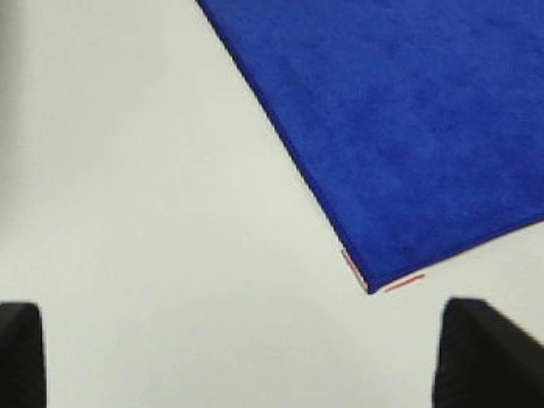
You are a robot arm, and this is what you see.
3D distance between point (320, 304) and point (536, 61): 9.0 inches
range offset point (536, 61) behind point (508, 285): 3.7 inches
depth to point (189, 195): 18.2 inches
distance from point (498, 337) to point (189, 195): 14.4 inches
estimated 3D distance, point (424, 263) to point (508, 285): 1.7 inches
